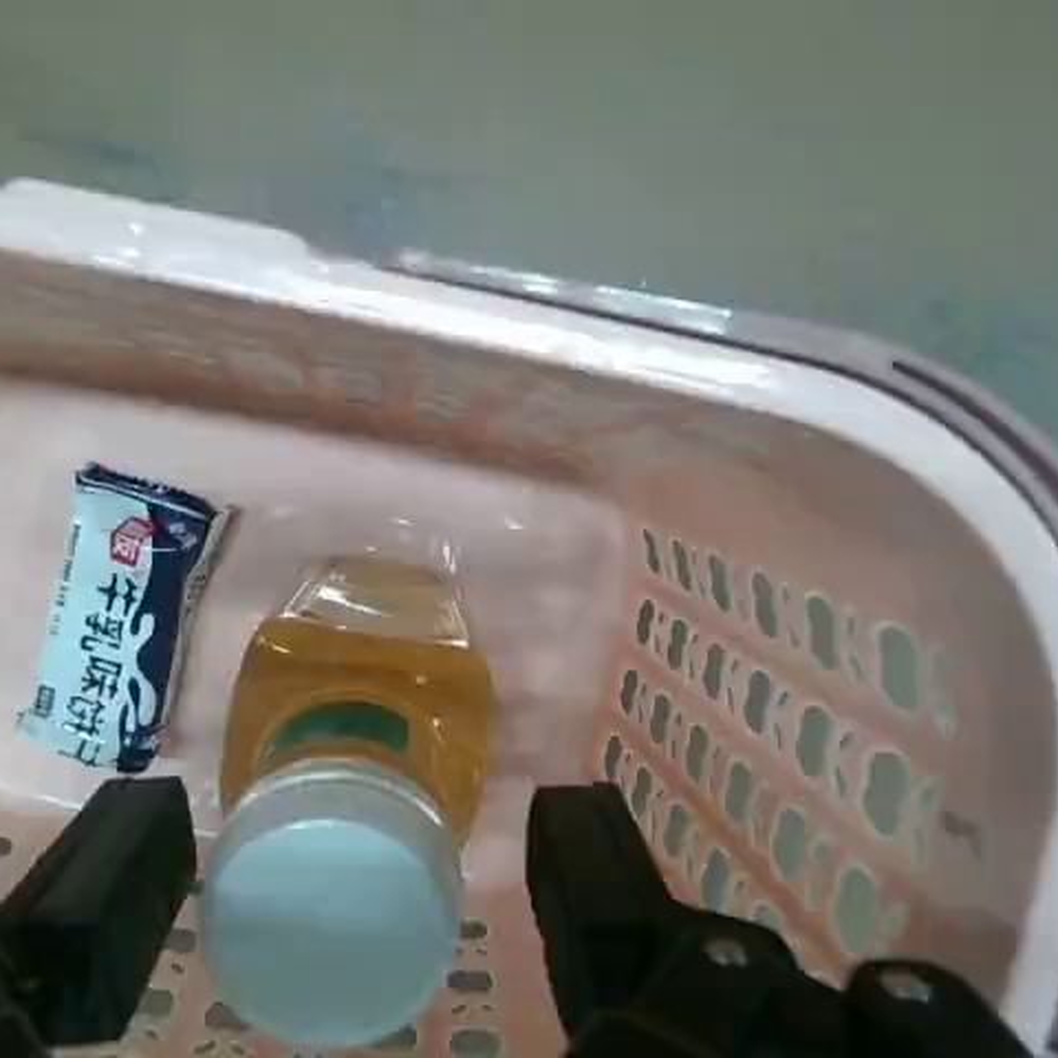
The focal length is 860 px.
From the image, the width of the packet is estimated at 4 centimetres.
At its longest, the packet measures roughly 9 centimetres.
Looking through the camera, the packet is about 26 centimetres away.
